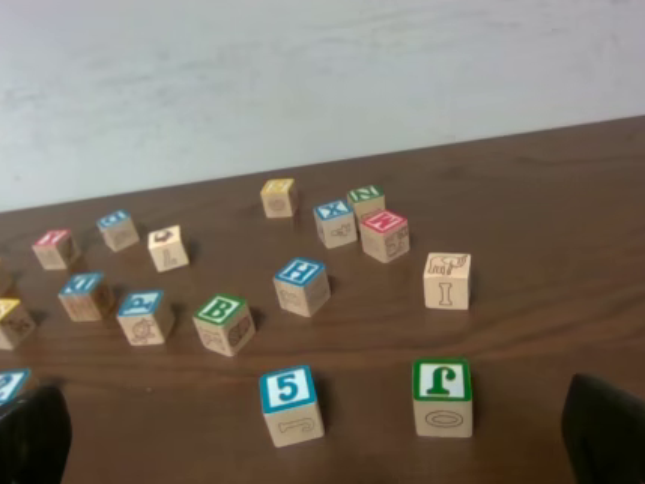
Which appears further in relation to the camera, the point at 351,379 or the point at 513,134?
the point at 513,134

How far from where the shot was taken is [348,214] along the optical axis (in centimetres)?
43.5

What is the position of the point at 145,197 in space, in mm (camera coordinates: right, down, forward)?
(-229, -57, 622)

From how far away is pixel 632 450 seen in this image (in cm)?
7.7

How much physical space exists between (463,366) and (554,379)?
0.063 m

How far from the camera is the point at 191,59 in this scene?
0.557m

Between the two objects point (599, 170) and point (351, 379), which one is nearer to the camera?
point (351, 379)

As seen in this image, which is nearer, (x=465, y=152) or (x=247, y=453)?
(x=247, y=453)

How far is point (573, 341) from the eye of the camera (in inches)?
12.19

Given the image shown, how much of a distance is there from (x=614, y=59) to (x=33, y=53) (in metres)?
0.660

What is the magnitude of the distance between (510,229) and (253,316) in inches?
9.15

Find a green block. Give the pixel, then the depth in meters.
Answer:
(442, 397), 0.253 meters

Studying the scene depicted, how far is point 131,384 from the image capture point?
34.1 cm

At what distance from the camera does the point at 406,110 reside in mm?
585

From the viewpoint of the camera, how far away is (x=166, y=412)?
31.3 cm

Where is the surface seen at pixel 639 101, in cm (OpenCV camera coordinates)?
(36.7, -16.3, 57.5)

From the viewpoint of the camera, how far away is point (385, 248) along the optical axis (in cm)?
40.6

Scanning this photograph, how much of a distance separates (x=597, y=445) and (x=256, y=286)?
346mm
